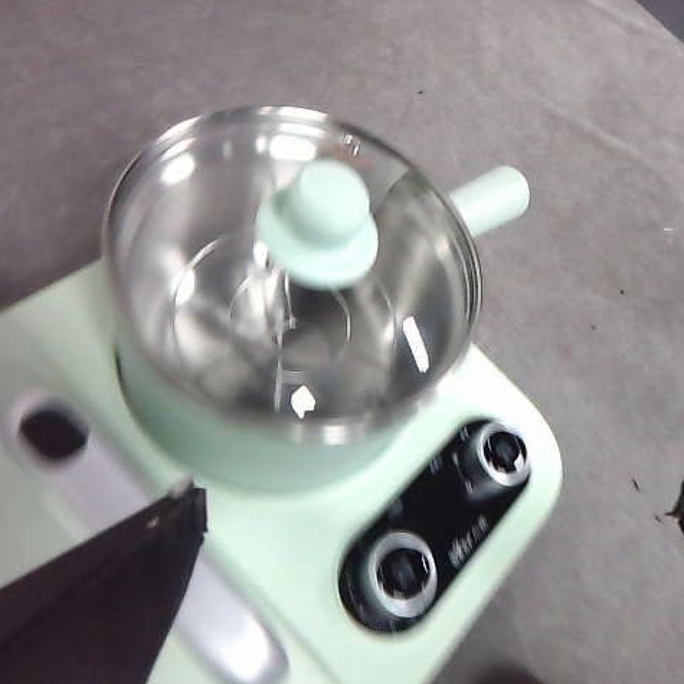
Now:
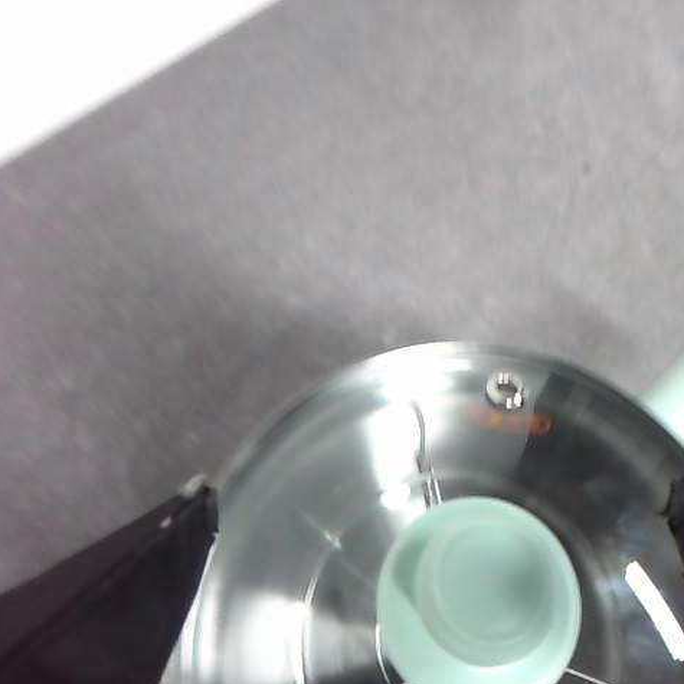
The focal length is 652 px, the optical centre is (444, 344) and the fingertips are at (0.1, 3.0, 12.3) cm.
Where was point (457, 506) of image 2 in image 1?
[315, 166]
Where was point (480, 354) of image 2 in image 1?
[335, 125]
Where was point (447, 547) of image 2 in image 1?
[310, 176]
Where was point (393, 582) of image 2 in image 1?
[270, 209]
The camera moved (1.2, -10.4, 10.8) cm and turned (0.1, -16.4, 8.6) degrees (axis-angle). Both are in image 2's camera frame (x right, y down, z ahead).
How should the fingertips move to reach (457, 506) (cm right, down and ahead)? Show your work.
In image 1: (315, 166)
Lens distortion: small
With the camera's turn undone = (315, 166) rotated by (-0.1, 16.4, -8.6) degrees = (478, 178)
Disparity in y = 178 - 506 = -328 px
Pixels from centre = 178 - 344 = -166 px
Depth = (focal length * move down - pixels from centre * move ahead) / disparity = (652 * (-10.4) - (-166) * 10.8) / (-328) = (-6780.8 - (-1792.8)) / (-328) = -4988 / (-328) = 15.2 cm
Right of the camera = (x - centre x) * depth / focal length = (457 - 444) * 15.2 / 652 = 0.3 cm
Down from the camera = (y - centre y) * depth / focal length = (506 - 344) * 15.2 / 652 = 3.8 cm
From the fingertips = (right, down, depth) - fingertips = (0.3, 3.8, 15.2) - (0.1, 3.0, 12.3) = (0.2, 0.8, 2.9) cm
Between the fingers? no
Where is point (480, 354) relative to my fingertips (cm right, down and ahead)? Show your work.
In image 1: (335, 125)
Lens distortion: small
With the camera's turn undone = (335, 125) rotated by (-0.1, 16.4, -8.6) degrees = (491, 134)
Disparity in y = 134 - 354 = -220 px
Pixels from centre = 134 - 344 = -210 px
Depth = (focal length * move down - pixels from centre * move ahead) / disparity = (652 * (-10.4) - (-210) * 10.8) / (-220) = (-6780.8 - (-2268)) / (-220) = -4512.8 / (-220) = 20.5 cm
Right of the camera = (x - centre x) * depth / focal length = (480 - 444) * 20.5 / 652 = 1.1 cm
Down from the camera = (y - centre y) * depth / focal length = (354 - 344) * 20.5 / 652 = 0.3 cm
From the fingertips = (right, down, depth) - fingertips = (1.1, 0.3, 20.5) - (0.1, 3.0, 12.3) = (1.0, -2.7, 8.2) cm
Between the fingers? no
